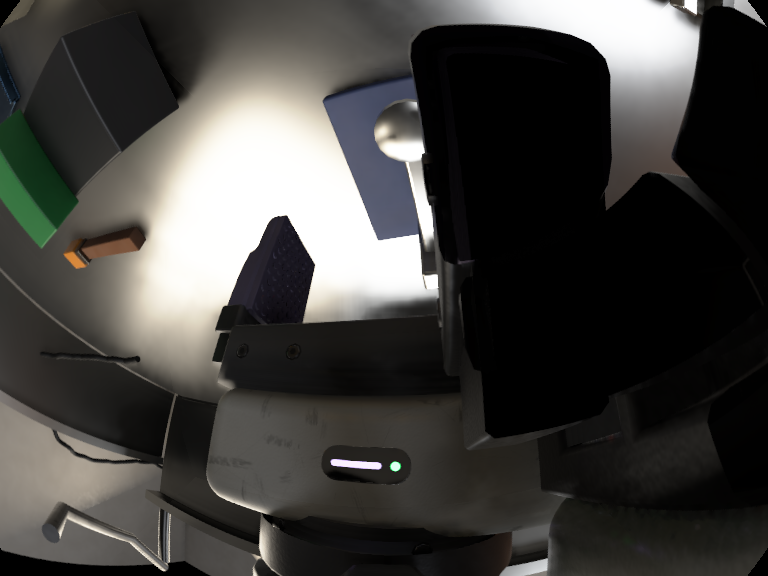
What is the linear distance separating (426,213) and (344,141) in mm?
70

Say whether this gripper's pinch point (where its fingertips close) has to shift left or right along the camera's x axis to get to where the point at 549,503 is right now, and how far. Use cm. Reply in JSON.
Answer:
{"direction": "right", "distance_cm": 2.7}

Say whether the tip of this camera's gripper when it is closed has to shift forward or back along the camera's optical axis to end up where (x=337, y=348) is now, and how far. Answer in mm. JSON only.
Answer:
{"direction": "back", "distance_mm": 60}

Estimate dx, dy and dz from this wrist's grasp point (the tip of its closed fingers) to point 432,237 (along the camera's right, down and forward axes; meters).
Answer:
(0.021, 0.001, 0.021)

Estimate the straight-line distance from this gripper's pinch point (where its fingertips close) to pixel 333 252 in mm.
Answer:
131

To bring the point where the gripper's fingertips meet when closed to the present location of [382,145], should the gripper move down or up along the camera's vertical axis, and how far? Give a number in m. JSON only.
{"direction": "up", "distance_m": 0.030}

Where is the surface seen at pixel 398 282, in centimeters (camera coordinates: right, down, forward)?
(1.5, -0.6, 28.3)

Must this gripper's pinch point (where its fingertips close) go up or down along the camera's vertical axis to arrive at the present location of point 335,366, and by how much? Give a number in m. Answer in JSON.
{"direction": "down", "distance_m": 0.047}

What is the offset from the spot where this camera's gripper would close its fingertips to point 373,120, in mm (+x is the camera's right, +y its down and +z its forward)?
(-11, -68, 12)

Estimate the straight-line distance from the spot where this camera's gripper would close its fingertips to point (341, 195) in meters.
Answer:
0.088

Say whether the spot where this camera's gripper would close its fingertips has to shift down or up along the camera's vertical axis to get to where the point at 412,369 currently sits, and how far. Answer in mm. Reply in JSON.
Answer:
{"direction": "down", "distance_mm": 46}

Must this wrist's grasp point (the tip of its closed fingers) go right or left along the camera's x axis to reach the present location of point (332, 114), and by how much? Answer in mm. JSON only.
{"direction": "left", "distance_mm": 35}

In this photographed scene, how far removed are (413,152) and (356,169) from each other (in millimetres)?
73

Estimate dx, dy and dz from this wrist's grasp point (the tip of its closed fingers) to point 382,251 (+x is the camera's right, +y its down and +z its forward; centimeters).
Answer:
(-0.7, -0.4, 11.8)

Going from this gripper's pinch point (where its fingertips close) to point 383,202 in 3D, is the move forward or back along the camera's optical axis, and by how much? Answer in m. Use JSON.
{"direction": "forward", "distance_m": 0.062}

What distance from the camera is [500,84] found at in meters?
0.017

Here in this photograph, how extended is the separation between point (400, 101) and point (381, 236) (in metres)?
0.131

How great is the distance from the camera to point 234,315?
0.089 metres

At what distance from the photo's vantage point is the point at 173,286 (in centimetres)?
30.2

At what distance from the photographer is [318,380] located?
64 millimetres
